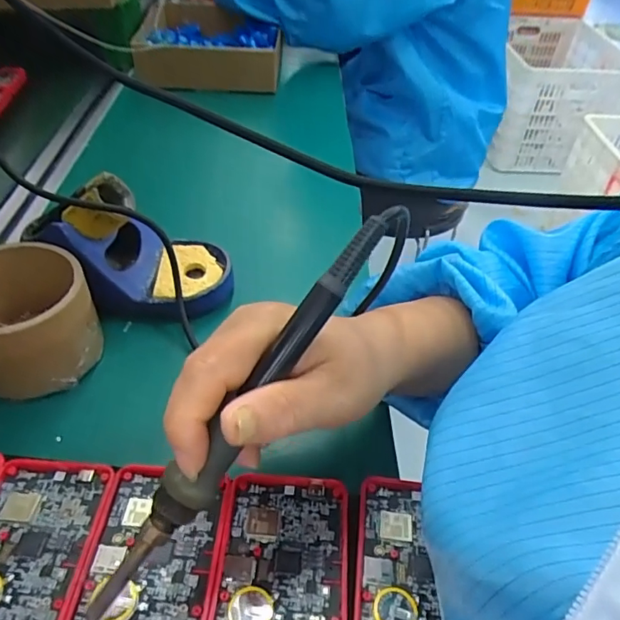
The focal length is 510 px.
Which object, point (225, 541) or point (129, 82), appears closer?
point (225, 541)

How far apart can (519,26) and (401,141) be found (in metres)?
1.897

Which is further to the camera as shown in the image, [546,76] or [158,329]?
[546,76]

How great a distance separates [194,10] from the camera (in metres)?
0.822

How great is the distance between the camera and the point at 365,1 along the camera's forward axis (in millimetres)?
735

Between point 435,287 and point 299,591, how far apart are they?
0.613 feet

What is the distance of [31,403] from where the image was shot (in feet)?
1.090

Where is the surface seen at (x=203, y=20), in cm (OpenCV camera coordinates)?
(-17.4, -47.3, 83.4)

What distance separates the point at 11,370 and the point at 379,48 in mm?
721

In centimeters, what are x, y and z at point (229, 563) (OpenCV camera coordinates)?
(-3.9, 12.3, 24.7)

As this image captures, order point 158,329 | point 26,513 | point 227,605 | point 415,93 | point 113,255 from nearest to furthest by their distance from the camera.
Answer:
point 227,605 → point 26,513 → point 158,329 → point 113,255 → point 415,93

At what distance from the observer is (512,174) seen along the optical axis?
204.1cm

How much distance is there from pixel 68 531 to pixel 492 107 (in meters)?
0.879

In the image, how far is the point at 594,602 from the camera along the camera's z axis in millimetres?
116

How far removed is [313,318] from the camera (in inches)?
8.02

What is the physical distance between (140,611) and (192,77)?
649 millimetres

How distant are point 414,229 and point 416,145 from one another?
0.668 ft

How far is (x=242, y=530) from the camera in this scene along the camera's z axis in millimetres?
260

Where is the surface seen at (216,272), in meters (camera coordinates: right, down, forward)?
(-0.073, -0.029, 0.399)

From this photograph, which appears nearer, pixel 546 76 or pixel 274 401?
pixel 274 401

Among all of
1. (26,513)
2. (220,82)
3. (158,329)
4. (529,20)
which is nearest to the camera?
(26,513)

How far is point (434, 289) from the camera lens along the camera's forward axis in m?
0.322

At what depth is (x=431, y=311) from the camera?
298mm
